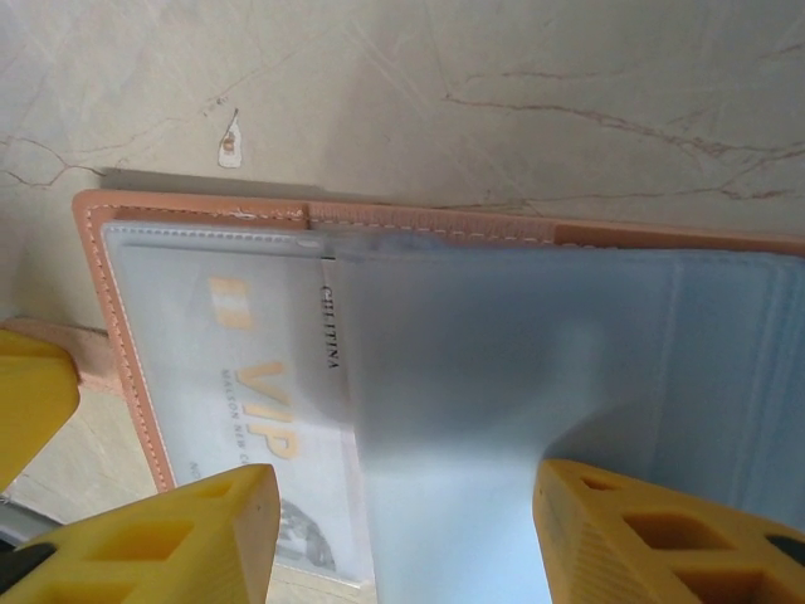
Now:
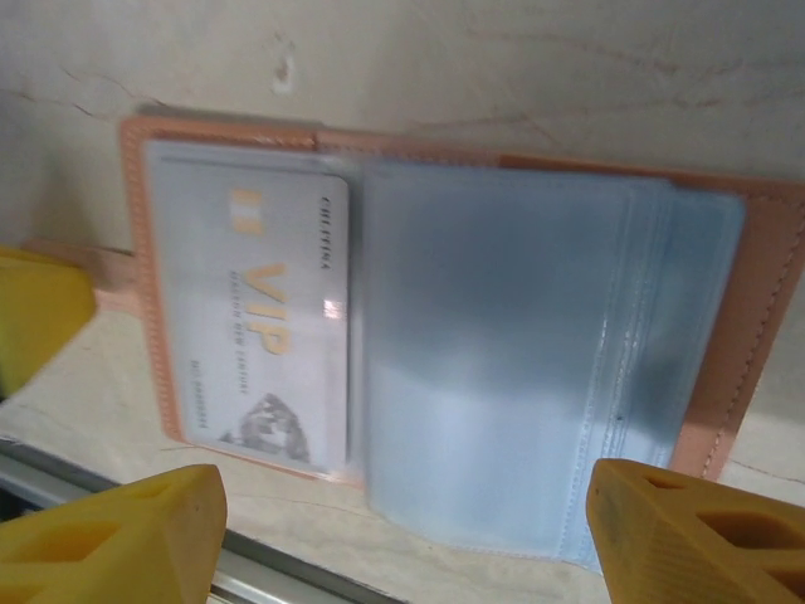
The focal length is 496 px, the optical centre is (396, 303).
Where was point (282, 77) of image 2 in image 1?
[228, 148]
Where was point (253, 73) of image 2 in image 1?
[196, 143]
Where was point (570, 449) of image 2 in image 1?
hidden
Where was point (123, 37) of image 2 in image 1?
[48, 99]
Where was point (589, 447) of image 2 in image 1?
hidden
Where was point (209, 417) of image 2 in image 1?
hidden
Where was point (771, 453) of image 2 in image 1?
out of view
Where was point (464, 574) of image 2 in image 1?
out of view
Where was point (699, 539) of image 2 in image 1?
on the gripper
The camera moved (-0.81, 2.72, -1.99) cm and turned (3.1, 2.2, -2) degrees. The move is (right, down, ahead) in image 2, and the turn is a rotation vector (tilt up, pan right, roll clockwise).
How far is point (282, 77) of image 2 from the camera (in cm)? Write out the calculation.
Match in image 1: (228, 148)
Lens distortion: small
Without the rotation = (228, 148) rotated by (-3.1, -2.2, 2) degrees = (214, 169)
Shift in y = 169 - 77 = 92 px
Pixels from centre = 169 - 303 = -134 px
Depth = (focal length * move down - pixels from centre * move ahead) / shift = (496 * 2.72 - (-134) * (-1.99)) / 92 = (1349.12 - 266.66) / 92 = 1082.46 / 92 = 11.8 cm
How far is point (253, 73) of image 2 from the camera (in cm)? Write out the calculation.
Match in image 1: (196, 143)
Lens distortion: small
Without the rotation = (196, 143) rotated by (-3.1, -2.2, 2) degrees = (182, 163)
Shift in y = 163 - 73 = 90 px
Pixels from centre = 163 - 303 = -140 px
Depth = (focal length * move down - pixels from centre * move ahead) / shift = (496 * 2.72 - (-140) * (-1.99)) / 90 = (1349.12 - 278.6) / 90 = 1070.52 / 90 = 11.9 cm
